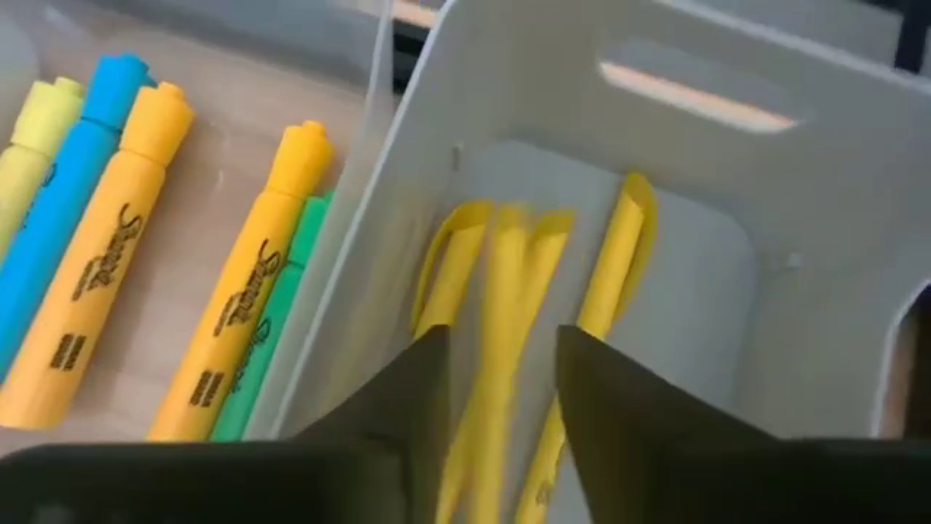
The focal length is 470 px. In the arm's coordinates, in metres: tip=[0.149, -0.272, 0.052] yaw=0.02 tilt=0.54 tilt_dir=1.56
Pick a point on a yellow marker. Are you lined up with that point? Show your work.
Yellow marker: at (501, 342)
Spot straight below the gripper: (490, 348)
Gap right in the picture ≈ 0.003 m
Gap up in the picture ≈ 0.002 m
Picture right, in the arm's axes = (cos(yaw), sin(yaw)) = (cos(0.02), sin(0.02)) = (1.000, 0.020)
Picture up, in the arm's axes = (-sin(yaw), cos(yaw)) = (-0.020, 1.000)
Move = gap right * picture right + gap up * picture up = 0.003 * (1.000, 0.020) + 0.002 * (-0.020, 1.000) = (0.003, 0.002) m
Target = tip + move = (0.149, -0.272) + (0.003, 0.002) = (0.152, -0.270) m
Length of the move = sqrt(0.003^2 + 0.002^2) = 0.004 m
Lined up (within 0.02 m)? 0.004 < 0.02, so yes
